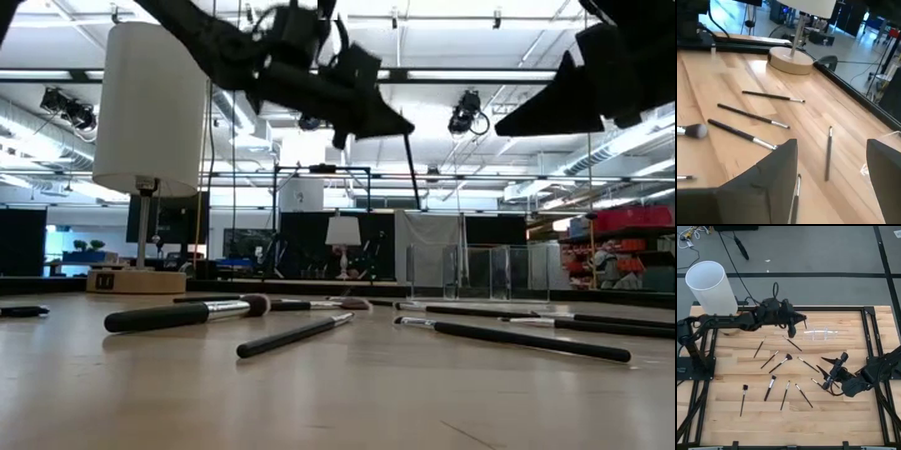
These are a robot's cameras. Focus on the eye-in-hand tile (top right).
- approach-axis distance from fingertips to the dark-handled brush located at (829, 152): 21.5 cm
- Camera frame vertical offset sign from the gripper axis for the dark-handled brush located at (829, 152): Down
